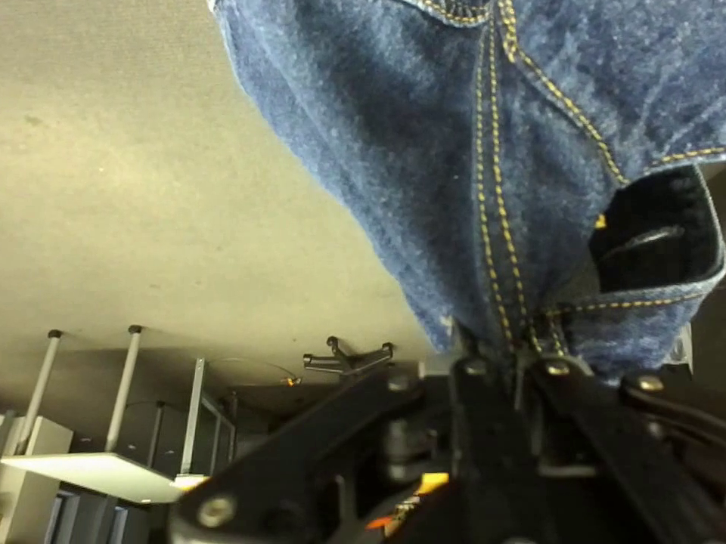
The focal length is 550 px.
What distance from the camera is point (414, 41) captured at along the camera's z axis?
0.438ft

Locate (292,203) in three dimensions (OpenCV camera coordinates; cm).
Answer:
(-28.4, -27.6, 224.1)

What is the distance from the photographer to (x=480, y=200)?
0.14m

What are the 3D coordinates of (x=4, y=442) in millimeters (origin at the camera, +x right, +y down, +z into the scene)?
(-2948, 1407, 4656)

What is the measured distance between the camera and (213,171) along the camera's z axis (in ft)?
6.84

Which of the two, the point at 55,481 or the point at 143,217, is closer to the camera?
the point at 143,217

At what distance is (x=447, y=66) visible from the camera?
0.13 metres

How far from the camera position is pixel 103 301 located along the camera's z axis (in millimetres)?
3029

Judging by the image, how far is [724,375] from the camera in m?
1.08

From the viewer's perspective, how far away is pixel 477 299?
152mm

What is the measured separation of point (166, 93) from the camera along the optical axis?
1762mm

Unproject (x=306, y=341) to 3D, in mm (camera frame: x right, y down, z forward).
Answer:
(-345, 425, 3416)

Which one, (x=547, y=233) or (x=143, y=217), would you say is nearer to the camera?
(x=547, y=233)

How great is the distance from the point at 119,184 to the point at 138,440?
2978 millimetres

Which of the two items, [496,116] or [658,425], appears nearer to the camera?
[658,425]

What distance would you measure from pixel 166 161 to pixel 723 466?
7.005 ft

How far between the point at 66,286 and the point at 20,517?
280.9 centimetres

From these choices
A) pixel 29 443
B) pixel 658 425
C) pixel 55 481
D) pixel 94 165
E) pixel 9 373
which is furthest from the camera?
pixel 55 481

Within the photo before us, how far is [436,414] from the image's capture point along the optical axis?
0.12 metres

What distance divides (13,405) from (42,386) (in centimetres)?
175.5

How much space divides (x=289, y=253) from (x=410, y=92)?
2.46 metres

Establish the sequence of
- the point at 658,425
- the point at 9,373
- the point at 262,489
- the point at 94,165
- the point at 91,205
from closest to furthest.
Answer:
the point at 262,489, the point at 658,425, the point at 94,165, the point at 91,205, the point at 9,373

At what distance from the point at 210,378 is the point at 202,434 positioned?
0.40 m
